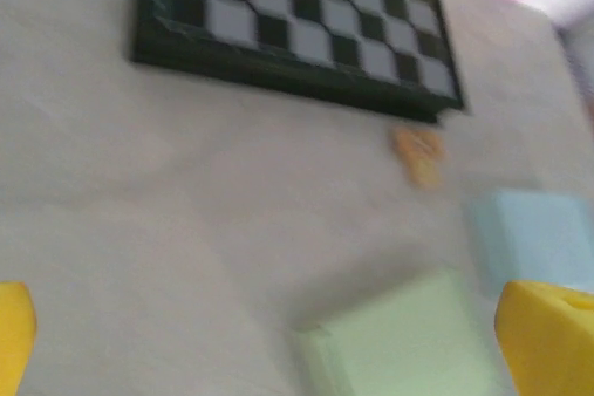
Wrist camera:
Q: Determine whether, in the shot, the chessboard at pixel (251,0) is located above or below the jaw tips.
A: Above
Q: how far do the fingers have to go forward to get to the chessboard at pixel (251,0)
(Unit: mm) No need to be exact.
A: 357 mm
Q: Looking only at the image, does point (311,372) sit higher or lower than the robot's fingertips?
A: Lower
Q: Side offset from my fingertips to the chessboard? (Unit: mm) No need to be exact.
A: Left by 9 mm
